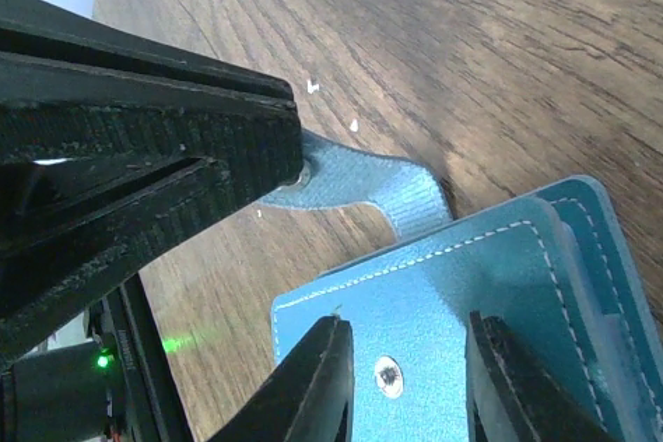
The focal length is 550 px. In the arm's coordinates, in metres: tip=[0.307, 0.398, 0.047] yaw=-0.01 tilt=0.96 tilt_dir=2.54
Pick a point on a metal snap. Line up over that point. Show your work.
Metal snap: at (390, 379)
Spot straight below the gripper: (456, 335)
Error right in the picture ≈ -0.019 m
Error up in the picture ≈ -0.014 m
Picture right, in the arm's axes = (cos(yaw), sin(yaw)) = (cos(-0.01), sin(-0.01)) = (1.000, -0.010)
Picture up, in the arm's axes = (-sin(yaw), cos(yaw)) = (0.010, 1.000)
Move = error right × picture right + error up × picture up = -0.019 × (1.000, -0.010) + (-0.014) × (0.010, 1.000) = (-0.019, -0.014) m
New position = tip + move = (0.307, 0.398) + (-0.019, -0.014) = (0.288, 0.384) m
Length of the move = √((-0.019)² + (-0.014)²) = 0.024 m
Lined up before the move (within 0.02 m)? 0.024 ≥ 0.02, so no
